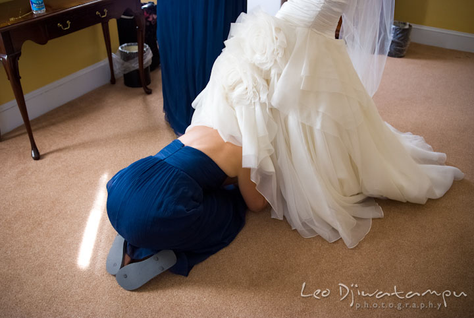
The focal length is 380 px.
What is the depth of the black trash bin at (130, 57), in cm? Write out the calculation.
Endpoints: (135, 42), (135, 87)
Actual size ≈ 37.5 cm
Size in pixels = 87 - 42 = 45 px
Distance from the camera = focal length × actual size / size in pixels = 380 × 37.5 / 45 = 316.7 cm
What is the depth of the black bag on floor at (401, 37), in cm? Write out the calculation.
Endpoints: (403, 22), (397, 57)
Actual size ≈ 35.3 cm
Size in pixels = √((403 - 397)² + (57 - 22)²) = 36 px
Distance from the camera = focal length × actual size / size in pixels = 380 × 35.3 / 36 = 372.6 cm
